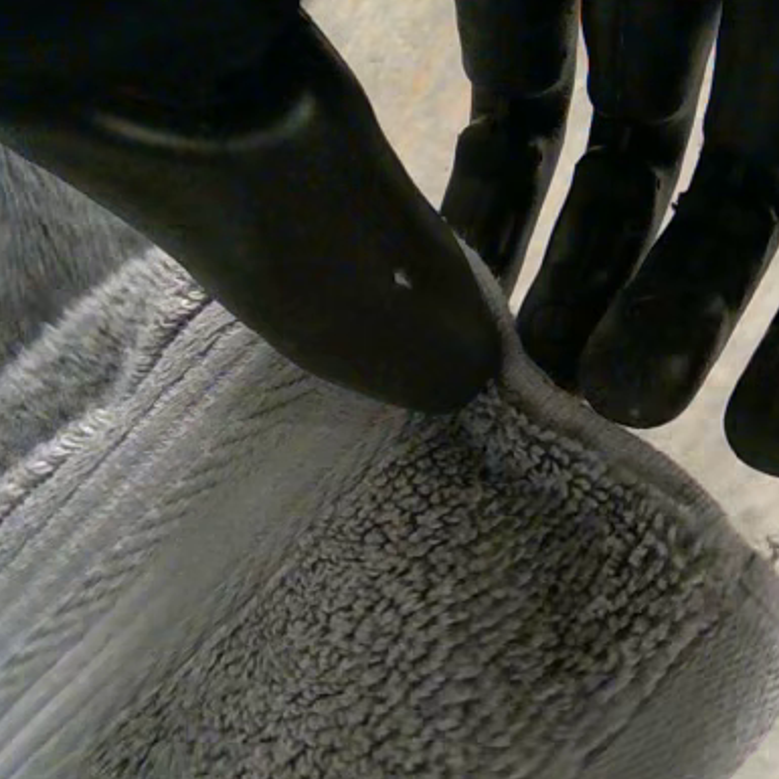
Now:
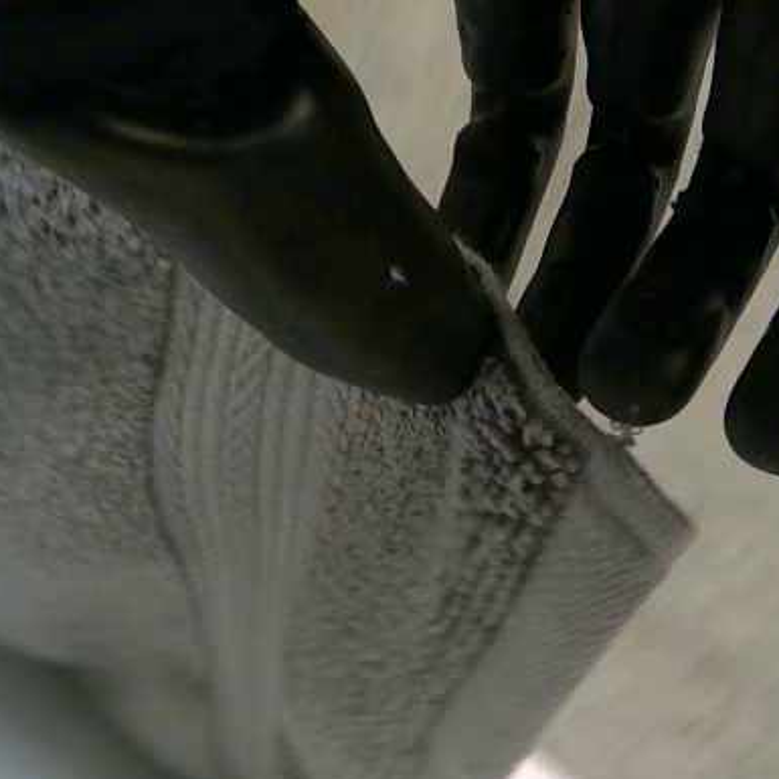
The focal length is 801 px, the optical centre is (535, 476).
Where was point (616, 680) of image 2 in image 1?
out of view
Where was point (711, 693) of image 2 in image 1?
out of view
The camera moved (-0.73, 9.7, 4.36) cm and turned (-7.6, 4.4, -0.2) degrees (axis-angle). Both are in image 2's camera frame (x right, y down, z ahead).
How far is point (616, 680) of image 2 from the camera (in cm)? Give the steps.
Same point in image 1: out of view, so can't triangulate
Depth ≈ 68.1 cm
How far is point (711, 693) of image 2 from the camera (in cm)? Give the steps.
Same point in image 1: out of view, so can't triangulate
Depth ≈ 66.3 cm
